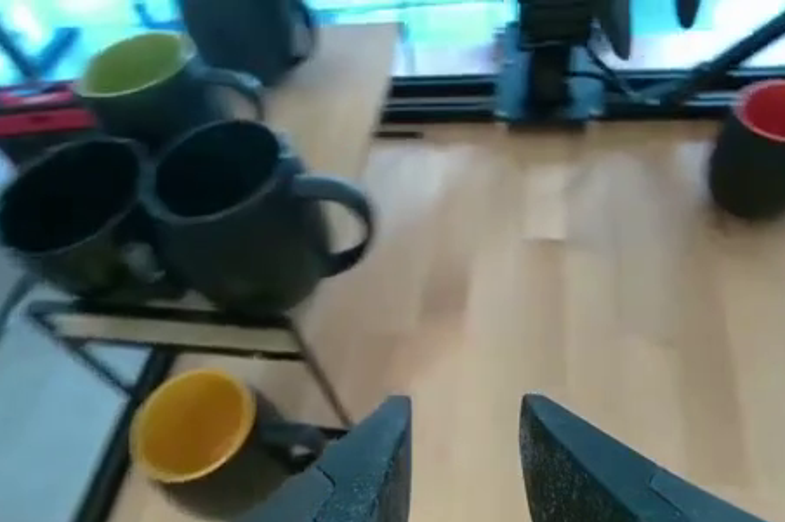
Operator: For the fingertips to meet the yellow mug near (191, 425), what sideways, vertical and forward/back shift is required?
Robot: The end effector reaches the yellow mug near (191, 425) with its fingertips after moving 7.2in left, 6.8in down and 11.3in forward.
